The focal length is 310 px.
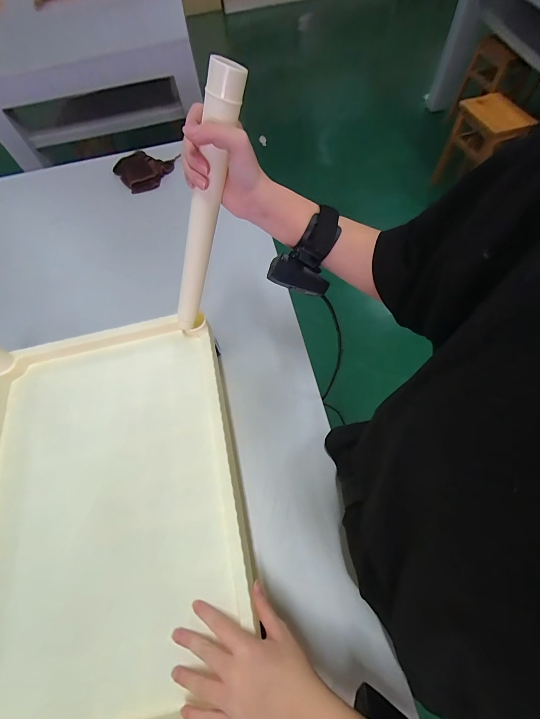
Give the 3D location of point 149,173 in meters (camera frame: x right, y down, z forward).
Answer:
(-0.329, -0.507, 0.846)

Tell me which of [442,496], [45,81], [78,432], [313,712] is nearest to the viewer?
[313,712]

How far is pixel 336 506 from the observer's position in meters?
0.47

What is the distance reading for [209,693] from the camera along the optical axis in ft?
0.94

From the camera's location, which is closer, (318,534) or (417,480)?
(417,480)

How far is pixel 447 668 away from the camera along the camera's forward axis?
10.49 inches

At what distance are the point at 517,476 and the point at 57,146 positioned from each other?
2.15m

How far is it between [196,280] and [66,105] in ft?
5.44

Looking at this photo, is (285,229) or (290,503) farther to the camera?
(290,503)

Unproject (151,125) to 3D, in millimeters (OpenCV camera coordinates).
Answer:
(-596, -1182, 1569)

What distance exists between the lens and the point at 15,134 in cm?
136.4

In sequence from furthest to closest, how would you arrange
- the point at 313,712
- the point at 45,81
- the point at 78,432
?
the point at 45,81 → the point at 78,432 → the point at 313,712

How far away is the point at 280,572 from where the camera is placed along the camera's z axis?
433 mm

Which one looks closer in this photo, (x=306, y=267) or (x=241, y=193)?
(x=241, y=193)

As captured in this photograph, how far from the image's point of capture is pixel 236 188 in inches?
12.42

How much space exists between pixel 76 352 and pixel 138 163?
0.64 meters

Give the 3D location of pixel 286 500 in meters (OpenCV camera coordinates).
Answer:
(0.026, 0.218, 0.481)

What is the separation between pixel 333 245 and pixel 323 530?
396 mm

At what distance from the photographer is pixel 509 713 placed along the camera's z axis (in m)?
0.24

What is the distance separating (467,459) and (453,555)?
10.0 centimetres

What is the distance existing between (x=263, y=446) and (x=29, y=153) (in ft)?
5.89

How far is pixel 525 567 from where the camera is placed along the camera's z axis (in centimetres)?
29.4

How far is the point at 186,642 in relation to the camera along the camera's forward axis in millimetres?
319
